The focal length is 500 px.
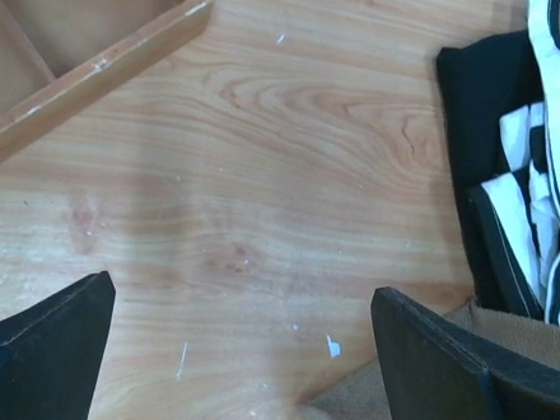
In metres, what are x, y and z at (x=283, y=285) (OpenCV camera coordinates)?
(0.002, 0.046, 0.302)

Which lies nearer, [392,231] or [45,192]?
[45,192]

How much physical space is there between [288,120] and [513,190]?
5.37 inches

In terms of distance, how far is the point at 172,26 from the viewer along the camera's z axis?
0.795 ft

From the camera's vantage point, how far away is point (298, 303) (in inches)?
12.00

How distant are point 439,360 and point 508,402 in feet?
0.08

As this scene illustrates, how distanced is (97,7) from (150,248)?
0.14 metres

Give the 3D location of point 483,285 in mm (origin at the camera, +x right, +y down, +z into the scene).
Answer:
(128, 48, 322)

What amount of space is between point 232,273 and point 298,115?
0.339ft

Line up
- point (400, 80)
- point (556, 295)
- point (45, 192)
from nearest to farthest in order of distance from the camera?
1. point (45, 192)
2. point (556, 295)
3. point (400, 80)

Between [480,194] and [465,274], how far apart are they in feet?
0.21

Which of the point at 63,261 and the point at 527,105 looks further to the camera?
the point at 527,105

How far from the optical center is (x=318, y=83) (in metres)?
0.31

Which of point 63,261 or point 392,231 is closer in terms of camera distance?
point 63,261

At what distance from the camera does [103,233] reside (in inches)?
10.87

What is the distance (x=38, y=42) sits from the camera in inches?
10.43

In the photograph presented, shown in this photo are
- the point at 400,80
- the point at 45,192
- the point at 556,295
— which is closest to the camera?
the point at 45,192

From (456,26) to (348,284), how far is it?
18.1 centimetres

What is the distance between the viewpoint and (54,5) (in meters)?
0.27

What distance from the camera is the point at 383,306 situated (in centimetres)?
13.9

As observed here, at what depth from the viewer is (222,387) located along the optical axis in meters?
0.29

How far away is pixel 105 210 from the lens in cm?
27.7

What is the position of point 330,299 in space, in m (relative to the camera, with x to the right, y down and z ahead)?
(0.031, 0.056, 0.310)
